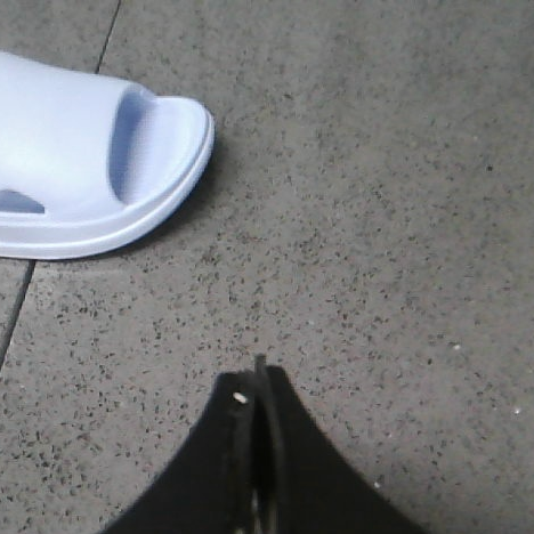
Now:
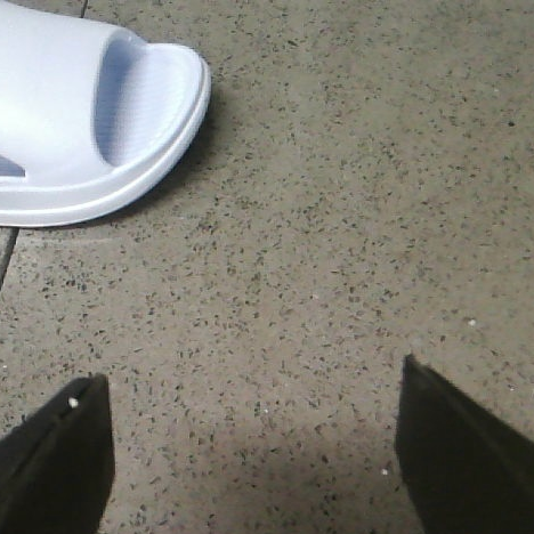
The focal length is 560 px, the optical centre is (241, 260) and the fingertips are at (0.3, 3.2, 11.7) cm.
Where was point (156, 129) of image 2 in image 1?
[164, 172]
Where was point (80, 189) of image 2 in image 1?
[94, 225]
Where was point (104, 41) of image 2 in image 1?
[119, 95]
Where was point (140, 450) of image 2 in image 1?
[147, 464]
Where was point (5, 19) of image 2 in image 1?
[30, 75]
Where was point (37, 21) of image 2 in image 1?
[56, 76]
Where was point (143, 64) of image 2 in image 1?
[153, 115]
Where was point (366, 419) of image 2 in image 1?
[359, 436]
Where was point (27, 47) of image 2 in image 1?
[50, 99]
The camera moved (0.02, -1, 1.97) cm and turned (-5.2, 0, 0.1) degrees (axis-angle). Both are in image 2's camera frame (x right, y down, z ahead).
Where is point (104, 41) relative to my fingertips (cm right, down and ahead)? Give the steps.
In image 1: (119, 95)
Lens distortion: small, but the shift is too small to rely on once the turn is undone
Depth ≈ 25.6 cm
Right of the camera = (x − centre x) × depth ÷ focal length = (104 − 241) × 25.6 ÷ 560 = -6.3 cm
Down from the camera = (y − centre y) × depth ÷ focal length = (41 − 260) × 25.6 ÷ 560 = -10.0 cm
From the fingertips = (right, down, depth) − fingertips = (-6.3, -10.0, 25.6) − (0.3, 3.2, 11.7) = (-6.6, -13.2, 13.9) cm
If I closed now, would that point be between the fingertips? no
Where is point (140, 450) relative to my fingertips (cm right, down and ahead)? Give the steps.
In image 1: (147, 464)
Lens distortion: small
With the camera's turn undone = (147, 464) rotated by (5.2, 0, -0.1) degrees = (150, 408)
Disparity in y = 408 − 450 = -42 px
Pixels from centre = 408 − 260 = 148 px
Depth = (focal length × move down − pixels from centre × move ahead) ÷ disparity = (560 × (-1) − 148 × 1.97) ÷ (-42) = (-560 − 291.56) ÷ (-42) = -851.56 ÷ (-42) = 20.3 cm
Right of the camera = (x − centre x) × depth ÷ focal length = (140 − 241) × 20.3 ÷ 560 = -3.7 cm
Down from the camera = (y − centre y) × depth ÷ focal length = (450 − 260) × 20.3 ÷ 560 = 6.9 cm
From the fingertips = (right, down, depth) − fingertips = (-3.7, 6.9, 20.3) − (0.3, 3.2, 11.7) = (-4.0, 3.7, 8.6) cm
If I closed now, would that point be between the fingertips? no
